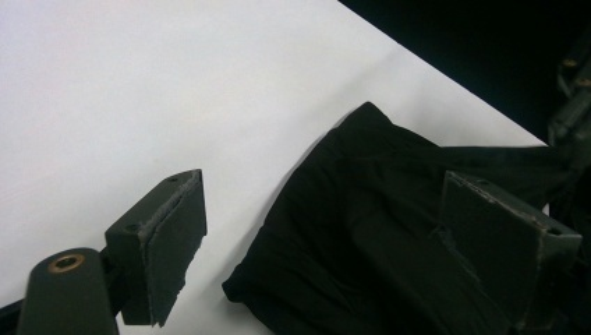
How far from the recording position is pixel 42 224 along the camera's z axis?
138 mm

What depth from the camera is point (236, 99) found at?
0.238m

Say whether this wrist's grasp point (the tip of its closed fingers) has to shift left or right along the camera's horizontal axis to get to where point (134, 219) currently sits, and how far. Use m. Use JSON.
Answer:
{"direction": "left", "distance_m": 0.045}

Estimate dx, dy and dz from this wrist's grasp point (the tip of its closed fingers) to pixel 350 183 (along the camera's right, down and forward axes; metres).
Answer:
(0.030, 0.004, 0.107)

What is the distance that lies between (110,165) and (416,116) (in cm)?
28.5

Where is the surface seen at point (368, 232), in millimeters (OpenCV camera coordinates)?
(48, 42, 198)

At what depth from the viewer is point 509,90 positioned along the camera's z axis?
1.346 ft

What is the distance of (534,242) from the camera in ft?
0.212

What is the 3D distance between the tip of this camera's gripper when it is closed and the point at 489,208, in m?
0.054

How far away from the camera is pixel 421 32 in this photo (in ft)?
1.423

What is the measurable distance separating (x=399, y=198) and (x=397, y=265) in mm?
52

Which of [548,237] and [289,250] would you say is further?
[289,250]

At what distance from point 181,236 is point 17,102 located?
16.3 cm

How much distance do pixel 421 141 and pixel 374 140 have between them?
5.5 cm

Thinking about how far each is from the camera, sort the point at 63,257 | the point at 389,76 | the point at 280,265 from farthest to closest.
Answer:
1. the point at 389,76
2. the point at 280,265
3. the point at 63,257

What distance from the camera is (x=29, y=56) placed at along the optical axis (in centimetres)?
19.1

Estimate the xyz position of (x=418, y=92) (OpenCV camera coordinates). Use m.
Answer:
(0.147, -0.089, 0.359)

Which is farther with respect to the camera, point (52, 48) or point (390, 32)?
point (390, 32)

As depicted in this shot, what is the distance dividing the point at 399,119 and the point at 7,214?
300mm

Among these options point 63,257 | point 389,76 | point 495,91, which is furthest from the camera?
point 495,91

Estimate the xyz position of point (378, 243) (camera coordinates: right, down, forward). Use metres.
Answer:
(0.053, 0.049, 0.195)

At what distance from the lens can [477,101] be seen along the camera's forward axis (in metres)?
0.406

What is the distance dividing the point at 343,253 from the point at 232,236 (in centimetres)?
6.7

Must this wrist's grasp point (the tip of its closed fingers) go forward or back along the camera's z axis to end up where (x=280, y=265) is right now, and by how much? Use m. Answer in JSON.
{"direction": "forward", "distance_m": 0.046}

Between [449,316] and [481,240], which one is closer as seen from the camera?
[481,240]

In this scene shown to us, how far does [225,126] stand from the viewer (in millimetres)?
217

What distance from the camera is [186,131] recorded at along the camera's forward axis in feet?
0.659
